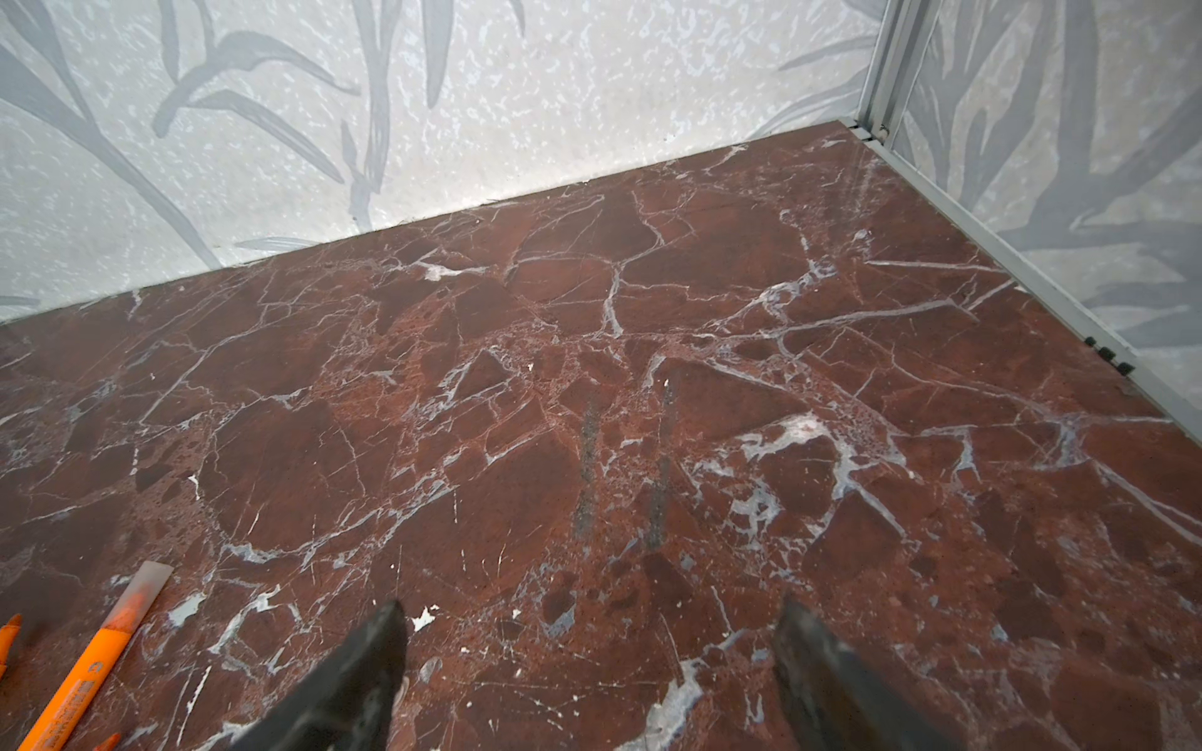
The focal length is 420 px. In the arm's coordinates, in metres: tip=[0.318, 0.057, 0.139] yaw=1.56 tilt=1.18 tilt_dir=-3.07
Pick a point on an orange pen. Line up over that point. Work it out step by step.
Orange pen: pixel (97, 655)
Going straight down, the gripper lands at: (638, 692)
Error right in the picture ≈ -0.301 m
Error up in the picture ≈ 0.024 m
Picture right, in the arm's axes = (cos(yaw), sin(yaw)) = (cos(1.56), sin(1.56)) = (0.011, 1.000)
Picture up, in the arm's axes = (-sin(yaw), cos(yaw)) = (-1.000, 0.011)
Move = error right × picture right + error up × picture up = -0.301 × (0.011, 1.000) + 0.024 × (-1.000, 0.011) = (-0.027, -0.301) m
Goal = tip + move = (0.318, 0.057) + (-0.027, -0.301) = (0.291, -0.244) m
Length of the move = √((-0.027)² + (-0.301)²) = 0.302 m
Lined up before moving (within 0.02 m)? 0.302 ≥ 0.02, so no
